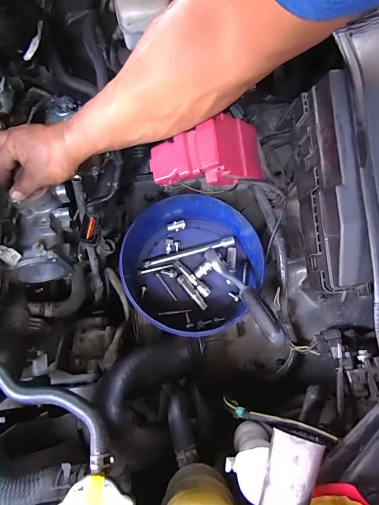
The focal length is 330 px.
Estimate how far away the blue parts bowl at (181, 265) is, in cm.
49.2
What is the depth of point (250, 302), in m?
0.427
